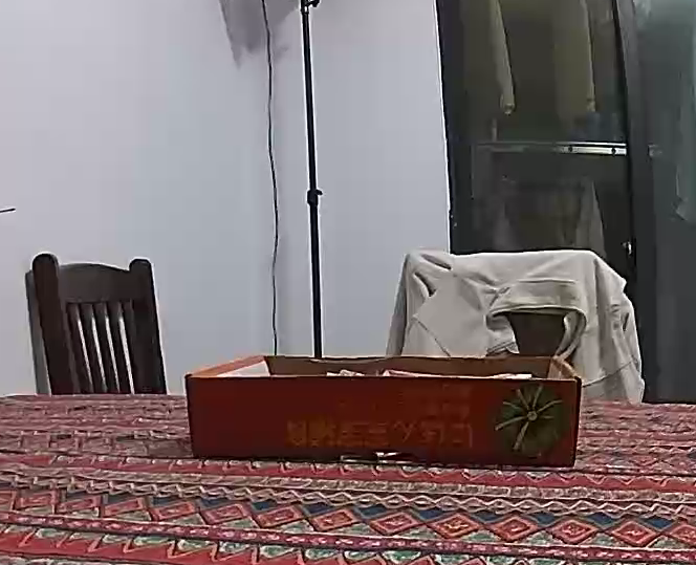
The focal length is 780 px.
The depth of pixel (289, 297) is 2.2 m.
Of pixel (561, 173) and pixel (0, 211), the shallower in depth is pixel (0, 211).
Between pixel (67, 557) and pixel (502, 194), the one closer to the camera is pixel (67, 557).
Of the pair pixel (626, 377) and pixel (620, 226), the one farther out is pixel (620, 226).
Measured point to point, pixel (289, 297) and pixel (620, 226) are 1.1 m apart.
